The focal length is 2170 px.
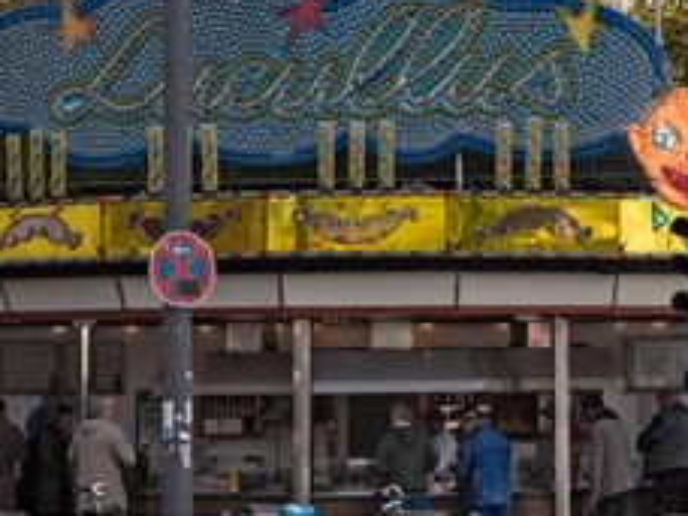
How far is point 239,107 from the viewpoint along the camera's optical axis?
2149 centimetres

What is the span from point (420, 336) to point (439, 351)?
258mm

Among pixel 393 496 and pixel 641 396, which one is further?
pixel 641 396

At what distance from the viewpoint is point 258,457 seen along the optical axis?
22.0 m

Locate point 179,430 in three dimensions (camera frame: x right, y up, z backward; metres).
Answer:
(-1.15, -1.21, -15.32)

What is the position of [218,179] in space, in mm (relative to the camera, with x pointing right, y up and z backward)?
(-1279, 803, -22219)

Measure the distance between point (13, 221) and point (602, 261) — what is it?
5.57m

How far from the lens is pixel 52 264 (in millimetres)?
20574

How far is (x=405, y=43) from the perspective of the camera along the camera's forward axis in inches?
838

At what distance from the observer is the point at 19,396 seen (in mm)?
24020

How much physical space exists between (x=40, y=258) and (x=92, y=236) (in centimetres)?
60

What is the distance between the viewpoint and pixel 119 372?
904 inches

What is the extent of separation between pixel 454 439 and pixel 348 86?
3.60 meters

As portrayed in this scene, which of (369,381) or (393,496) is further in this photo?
(369,381)

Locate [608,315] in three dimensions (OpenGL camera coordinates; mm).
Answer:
(2550, -554, -20880)

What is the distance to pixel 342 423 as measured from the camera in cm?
2203

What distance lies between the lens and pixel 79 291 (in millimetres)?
21027

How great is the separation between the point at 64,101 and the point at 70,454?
4118 millimetres

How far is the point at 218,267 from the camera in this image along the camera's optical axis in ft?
65.8

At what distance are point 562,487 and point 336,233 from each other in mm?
3196
